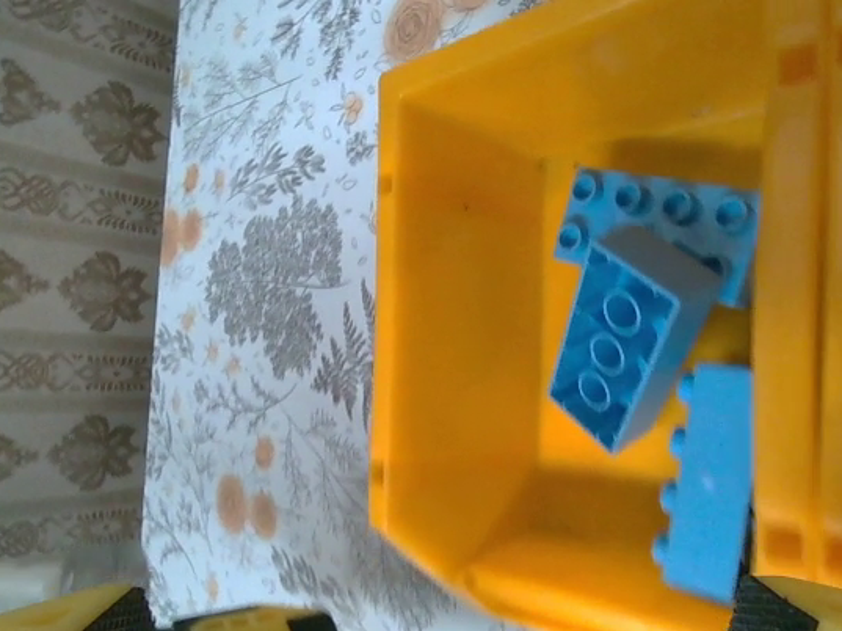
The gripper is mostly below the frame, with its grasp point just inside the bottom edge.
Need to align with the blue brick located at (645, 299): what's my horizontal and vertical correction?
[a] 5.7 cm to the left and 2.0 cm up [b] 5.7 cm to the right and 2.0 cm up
b
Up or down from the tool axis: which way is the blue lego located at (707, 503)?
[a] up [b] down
b
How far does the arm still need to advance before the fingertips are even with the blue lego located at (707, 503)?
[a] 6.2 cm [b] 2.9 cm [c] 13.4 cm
a
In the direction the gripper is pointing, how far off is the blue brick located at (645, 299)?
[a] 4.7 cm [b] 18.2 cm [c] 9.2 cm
c
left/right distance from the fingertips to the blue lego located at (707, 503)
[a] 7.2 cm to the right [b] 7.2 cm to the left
a
